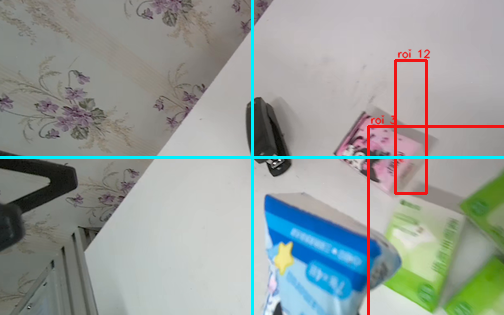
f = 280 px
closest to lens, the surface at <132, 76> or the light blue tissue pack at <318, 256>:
The light blue tissue pack at <318, 256>.
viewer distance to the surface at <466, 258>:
19.3 cm.
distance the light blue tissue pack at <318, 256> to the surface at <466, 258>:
19.9 cm.
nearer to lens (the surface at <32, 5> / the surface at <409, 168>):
The surface at <409, 168>.
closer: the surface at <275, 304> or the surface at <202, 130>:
The surface at <275, 304>.
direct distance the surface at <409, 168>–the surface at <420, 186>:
2.2 cm.
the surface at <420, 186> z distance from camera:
23.3 cm.
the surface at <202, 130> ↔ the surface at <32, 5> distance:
25.8 cm.
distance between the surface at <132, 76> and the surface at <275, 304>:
51.2 cm.
